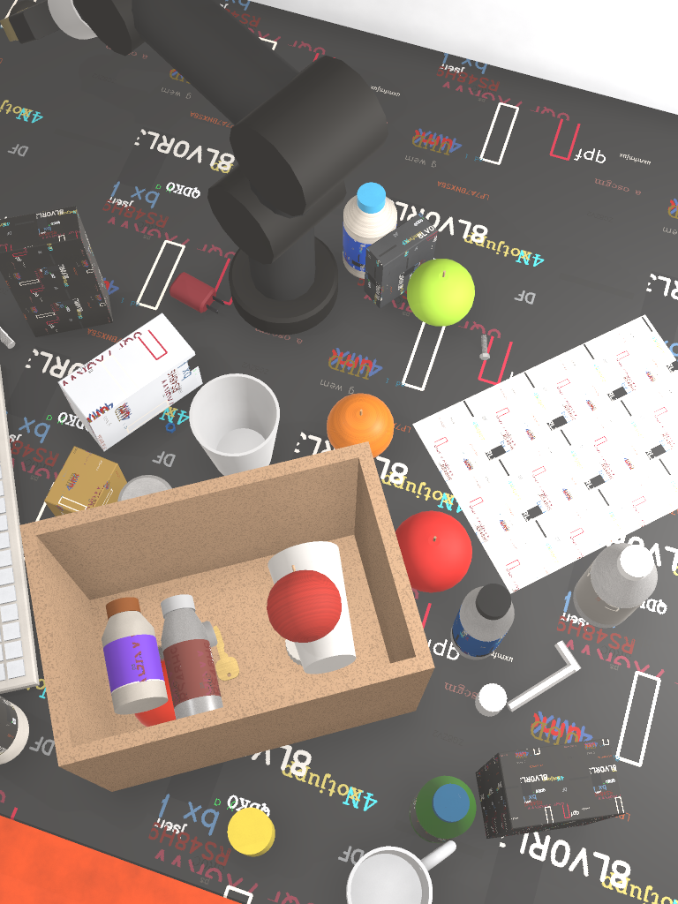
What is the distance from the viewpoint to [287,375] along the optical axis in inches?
47.86

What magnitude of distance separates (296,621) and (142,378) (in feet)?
1.047

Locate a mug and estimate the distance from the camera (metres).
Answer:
(394, 876), 1.021 metres

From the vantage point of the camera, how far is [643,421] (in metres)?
1.197

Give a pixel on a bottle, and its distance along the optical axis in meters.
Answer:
[615,584], 1.015 meters

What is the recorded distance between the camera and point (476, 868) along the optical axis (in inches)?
40.47

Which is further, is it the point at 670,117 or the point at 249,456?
the point at 670,117

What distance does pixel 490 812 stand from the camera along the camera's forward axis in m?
0.994

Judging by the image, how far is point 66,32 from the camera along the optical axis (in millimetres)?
1159

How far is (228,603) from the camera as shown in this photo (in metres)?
1.117

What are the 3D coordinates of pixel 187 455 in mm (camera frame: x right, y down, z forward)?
(-161, 3, 1180)

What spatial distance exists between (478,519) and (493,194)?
404 mm

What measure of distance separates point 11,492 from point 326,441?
33.2 cm

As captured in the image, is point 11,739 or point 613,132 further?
point 613,132

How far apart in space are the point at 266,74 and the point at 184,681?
0.528m

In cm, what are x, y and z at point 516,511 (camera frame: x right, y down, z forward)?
(18.5, 6.2, 115.8)

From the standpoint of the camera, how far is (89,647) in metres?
1.048

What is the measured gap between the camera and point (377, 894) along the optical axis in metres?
1.015

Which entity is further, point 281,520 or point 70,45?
point 70,45
